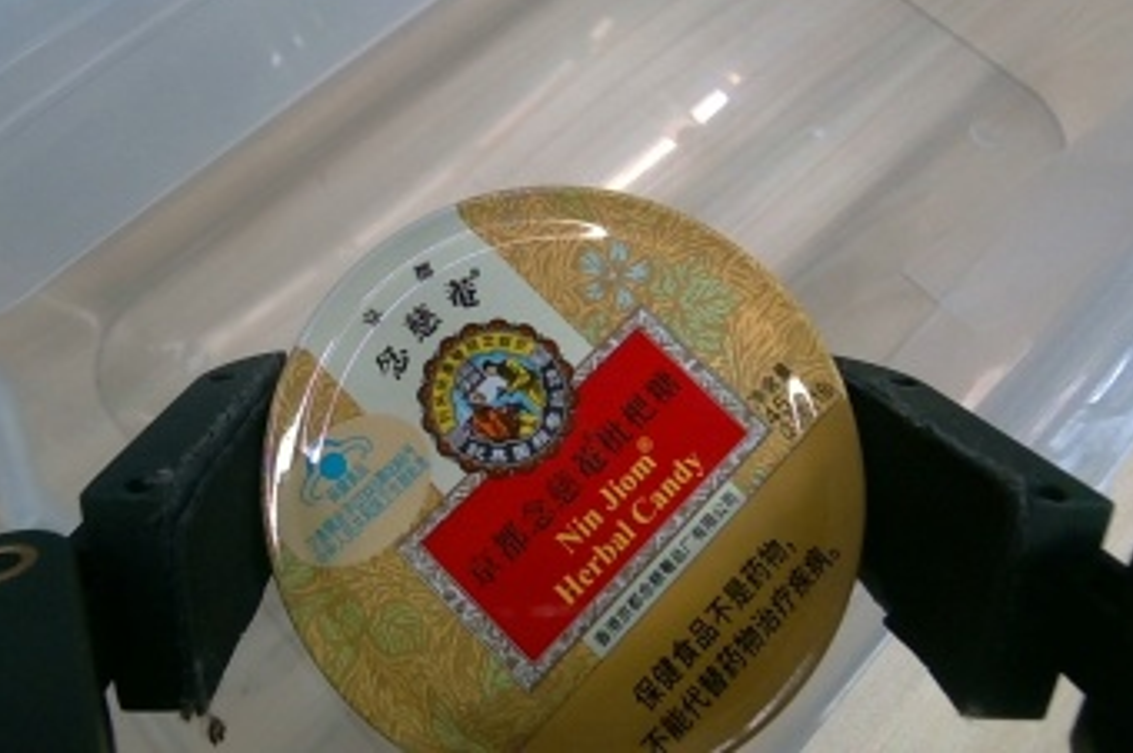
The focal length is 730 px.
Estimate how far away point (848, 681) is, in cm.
19.7
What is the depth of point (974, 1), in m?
0.271
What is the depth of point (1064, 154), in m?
0.251
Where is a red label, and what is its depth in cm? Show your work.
Location: (538, 544)
Edges: (478, 603), (697, 384)
Size in the image = sqrt((697 - 478)**2 + (603 - 384)**2) = 310 px
Real size ~ 3.4 cm
Distance from the camera = focal length * real size / size in the image = 730 * 3.4 / 310 = 8.0 cm
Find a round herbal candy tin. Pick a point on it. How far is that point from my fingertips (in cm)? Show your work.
Where the fingertips would meet: pixel (548, 401), depth ~ 11.4 cm
Round herbal candy tin: pixel (568, 481), depth ~ 8.0 cm
Ahead = object depth - fingertip depth = 8.0 - 11.4 = -3.4 cm
Right of the fingertips ~ -0.1 cm
Down from the fingertips ~ 0.7 cm
Straight-line distance = sqrt(ahead**2 + right**2 + down**2) = sqrt((-3.4)**2 + (-0.1)**2 + 0.7**2) = 3.5 cm
